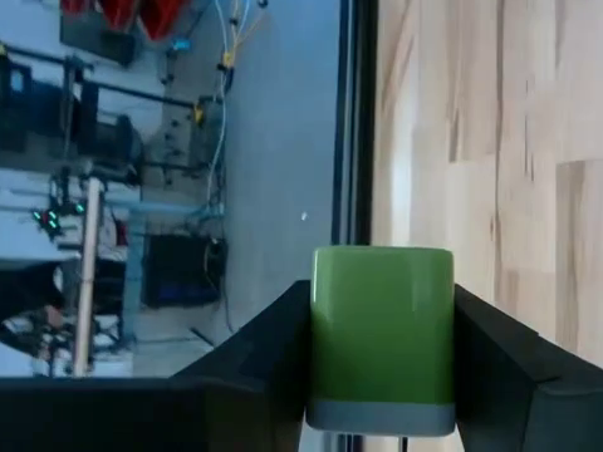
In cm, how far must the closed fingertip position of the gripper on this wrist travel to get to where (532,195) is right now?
21.6

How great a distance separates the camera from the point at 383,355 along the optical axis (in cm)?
8.2

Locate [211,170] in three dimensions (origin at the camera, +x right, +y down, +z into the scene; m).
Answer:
(-0.715, -0.450, 3.360)

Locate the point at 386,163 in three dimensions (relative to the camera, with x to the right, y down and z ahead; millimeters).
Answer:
(85, -62, 402)

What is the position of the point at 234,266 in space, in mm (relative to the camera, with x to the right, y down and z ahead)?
(-465, 288, 2913)

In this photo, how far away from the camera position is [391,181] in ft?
1.295

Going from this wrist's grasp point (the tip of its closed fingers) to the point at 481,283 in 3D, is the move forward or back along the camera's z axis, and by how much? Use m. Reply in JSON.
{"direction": "forward", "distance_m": 0.188}

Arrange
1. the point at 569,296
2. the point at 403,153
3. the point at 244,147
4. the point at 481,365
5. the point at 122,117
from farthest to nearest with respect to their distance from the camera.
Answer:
1. the point at 122,117
2. the point at 244,147
3. the point at 403,153
4. the point at 569,296
5. the point at 481,365

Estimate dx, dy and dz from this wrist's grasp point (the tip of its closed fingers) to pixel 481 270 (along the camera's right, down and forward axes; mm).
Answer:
(117, 14, 189)

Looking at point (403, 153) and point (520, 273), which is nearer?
point (520, 273)

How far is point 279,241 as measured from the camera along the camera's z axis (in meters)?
2.333

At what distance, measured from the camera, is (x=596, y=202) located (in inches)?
9.09

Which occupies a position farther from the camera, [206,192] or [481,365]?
[206,192]

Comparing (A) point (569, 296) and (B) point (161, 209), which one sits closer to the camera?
(A) point (569, 296)

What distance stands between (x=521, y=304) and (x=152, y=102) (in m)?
3.898

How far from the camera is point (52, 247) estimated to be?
3.391 meters

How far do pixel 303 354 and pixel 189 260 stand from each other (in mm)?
2996

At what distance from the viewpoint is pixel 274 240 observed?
2402 millimetres

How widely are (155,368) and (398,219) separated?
3.231 metres

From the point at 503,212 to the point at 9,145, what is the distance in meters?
3.558

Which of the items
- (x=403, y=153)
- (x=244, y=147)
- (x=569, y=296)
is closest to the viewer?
(x=569, y=296)

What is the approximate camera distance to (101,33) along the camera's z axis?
382.4cm

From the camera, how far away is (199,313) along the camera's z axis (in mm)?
3257

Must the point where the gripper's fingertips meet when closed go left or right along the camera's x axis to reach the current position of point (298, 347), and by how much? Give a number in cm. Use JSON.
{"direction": "left", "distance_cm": 2.0}

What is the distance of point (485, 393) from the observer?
70 mm

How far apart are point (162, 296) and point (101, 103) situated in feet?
5.915

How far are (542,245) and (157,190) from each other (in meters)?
3.607
